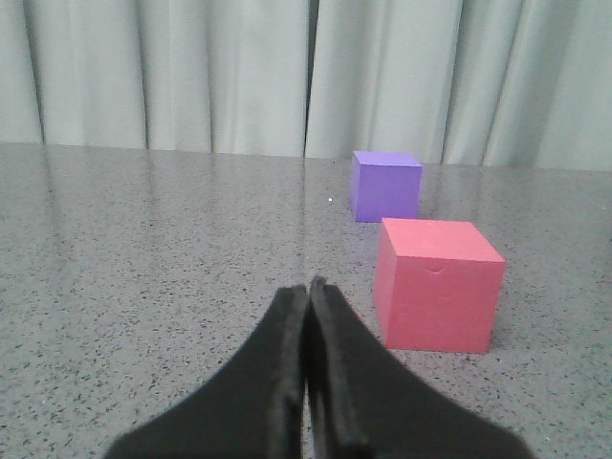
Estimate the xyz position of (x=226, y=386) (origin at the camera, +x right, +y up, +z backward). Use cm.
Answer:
(-1.2, -2.7, -7.2)

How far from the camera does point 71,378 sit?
241 mm

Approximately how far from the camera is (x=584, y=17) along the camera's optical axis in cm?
66.6

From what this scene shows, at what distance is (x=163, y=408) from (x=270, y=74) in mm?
542

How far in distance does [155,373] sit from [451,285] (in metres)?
0.166

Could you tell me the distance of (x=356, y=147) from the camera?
73.5 centimetres

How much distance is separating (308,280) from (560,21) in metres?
0.574

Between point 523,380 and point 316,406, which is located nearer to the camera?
point 316,406

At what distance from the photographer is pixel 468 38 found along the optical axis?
2.217 ft

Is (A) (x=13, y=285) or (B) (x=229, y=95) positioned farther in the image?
(B) (x=229, y=95)

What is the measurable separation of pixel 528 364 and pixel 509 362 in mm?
10

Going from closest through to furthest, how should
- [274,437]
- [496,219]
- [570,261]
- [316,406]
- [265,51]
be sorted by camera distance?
[274,437]
[316,406]
[570,261]
[496,219]
[265,51]

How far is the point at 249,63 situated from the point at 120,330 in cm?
48.7

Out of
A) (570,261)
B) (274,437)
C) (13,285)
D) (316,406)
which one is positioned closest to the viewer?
(274,437)

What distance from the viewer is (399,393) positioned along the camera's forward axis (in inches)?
2.80

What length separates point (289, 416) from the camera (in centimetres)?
6.9

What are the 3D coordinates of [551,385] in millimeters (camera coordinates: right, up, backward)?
(130, -94, -251)

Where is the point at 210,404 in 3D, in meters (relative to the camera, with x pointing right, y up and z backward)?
(-0.014, -0.028, -0.067)

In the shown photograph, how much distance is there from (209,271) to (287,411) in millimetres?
297

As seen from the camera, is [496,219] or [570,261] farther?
[496,219]

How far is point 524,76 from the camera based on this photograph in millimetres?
684

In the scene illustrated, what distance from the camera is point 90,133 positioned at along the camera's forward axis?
2.323 feet

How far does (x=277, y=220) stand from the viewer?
464 mm
